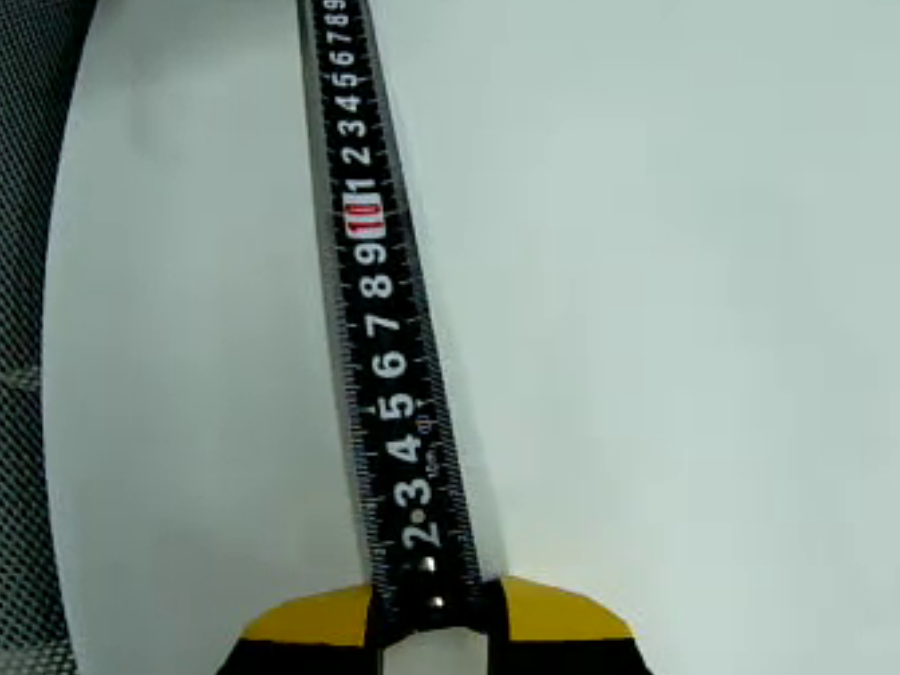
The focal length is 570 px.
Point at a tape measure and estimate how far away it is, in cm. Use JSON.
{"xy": [405, 464], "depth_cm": 11.5}
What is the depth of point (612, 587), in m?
0.125
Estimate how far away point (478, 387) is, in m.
0.142
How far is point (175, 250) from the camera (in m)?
0.160
